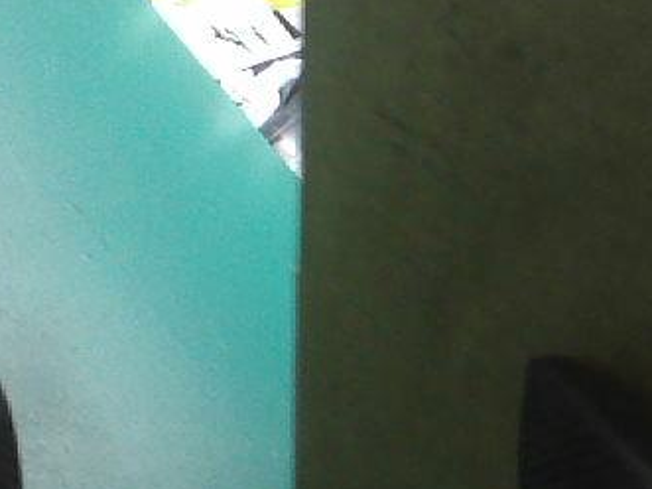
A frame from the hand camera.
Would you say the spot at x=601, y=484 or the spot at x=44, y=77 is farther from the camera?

the spot at x=44, y=77

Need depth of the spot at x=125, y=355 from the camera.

19.2 in

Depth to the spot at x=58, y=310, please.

18.5 in

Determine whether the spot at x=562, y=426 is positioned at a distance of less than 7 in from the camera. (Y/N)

Y

